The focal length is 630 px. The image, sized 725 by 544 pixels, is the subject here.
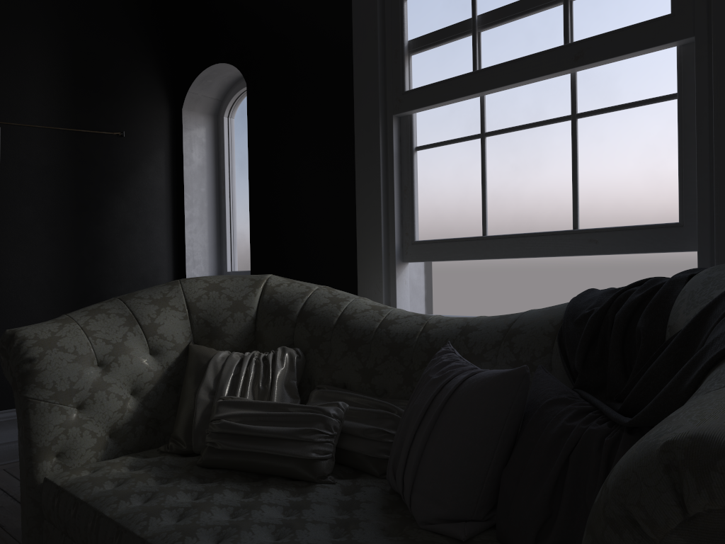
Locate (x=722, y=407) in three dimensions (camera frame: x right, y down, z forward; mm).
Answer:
(433, 148, 754)

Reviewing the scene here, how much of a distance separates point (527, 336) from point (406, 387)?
1.64 ft

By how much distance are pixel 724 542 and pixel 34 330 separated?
7.97ft

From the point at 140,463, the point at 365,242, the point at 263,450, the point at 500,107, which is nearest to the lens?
the point at 263,450

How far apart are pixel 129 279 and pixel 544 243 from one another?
121 inches

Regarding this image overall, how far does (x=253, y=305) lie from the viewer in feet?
9.12

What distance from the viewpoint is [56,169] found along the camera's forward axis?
414 centimetres

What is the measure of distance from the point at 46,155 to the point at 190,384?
8.02 feet

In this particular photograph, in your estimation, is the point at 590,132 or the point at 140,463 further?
the point at 590,132

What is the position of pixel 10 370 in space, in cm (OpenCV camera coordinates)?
(-135, 33, 240)

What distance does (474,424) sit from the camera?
63.6 inches

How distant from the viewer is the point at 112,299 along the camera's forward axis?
8.98 ft

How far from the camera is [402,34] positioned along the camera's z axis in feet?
9.90

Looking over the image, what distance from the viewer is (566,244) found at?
251 centimetres

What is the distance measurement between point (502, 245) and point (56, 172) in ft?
9.97

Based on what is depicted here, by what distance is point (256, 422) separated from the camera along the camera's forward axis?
216 cm

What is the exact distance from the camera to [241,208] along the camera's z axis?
477cm

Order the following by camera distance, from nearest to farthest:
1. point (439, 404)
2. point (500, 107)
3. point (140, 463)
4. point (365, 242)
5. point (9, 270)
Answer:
point (439, 404)
point (140, 463)
point (500, 107)
point (365, 242)
point (9, 270)

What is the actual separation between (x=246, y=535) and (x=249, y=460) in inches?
18.8

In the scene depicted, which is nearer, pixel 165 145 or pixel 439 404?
pixel 439 404

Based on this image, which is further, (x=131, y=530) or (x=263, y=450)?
(x=263, y=450)

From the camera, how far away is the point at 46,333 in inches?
95.7

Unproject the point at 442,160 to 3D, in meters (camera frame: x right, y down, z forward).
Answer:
(0.38, -0.59, 2.96)
